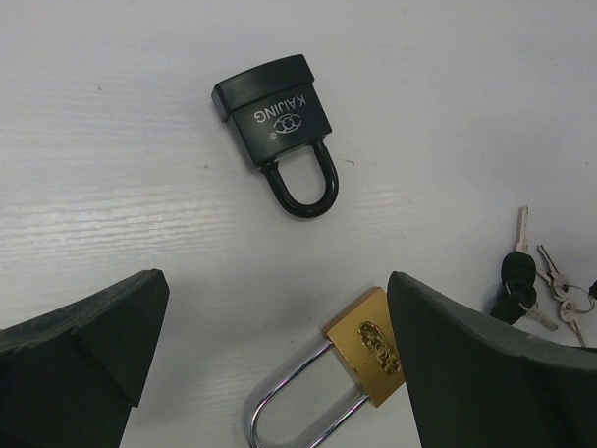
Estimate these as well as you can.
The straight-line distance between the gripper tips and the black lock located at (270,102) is 10.4 cm.
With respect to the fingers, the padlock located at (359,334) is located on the right.
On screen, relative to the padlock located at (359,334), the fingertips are higher.
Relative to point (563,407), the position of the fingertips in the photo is higher.
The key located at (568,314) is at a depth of 29.1 cm.
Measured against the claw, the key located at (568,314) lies right.
